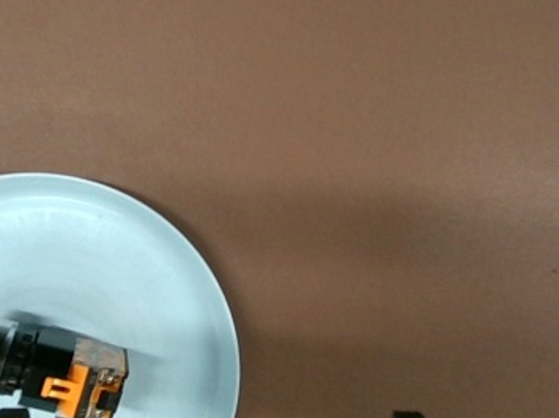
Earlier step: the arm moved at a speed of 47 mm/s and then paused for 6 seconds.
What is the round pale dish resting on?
The dish is resting on a plain brown surface.
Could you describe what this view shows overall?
A pale, bluish-white round dish sits at the lower left of a plain brown surface, partly cut off by the edge of the photo. A small black and orange component with a clear section is over the dish. Most of the remaining surface is empty, apart from soft shadows and a small dark object at the bottom edge.
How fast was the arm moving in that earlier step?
The arm was moving at 47 mm/s.
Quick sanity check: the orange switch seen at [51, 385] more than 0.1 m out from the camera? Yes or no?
Yes
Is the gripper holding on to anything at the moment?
Nothing that can be seen
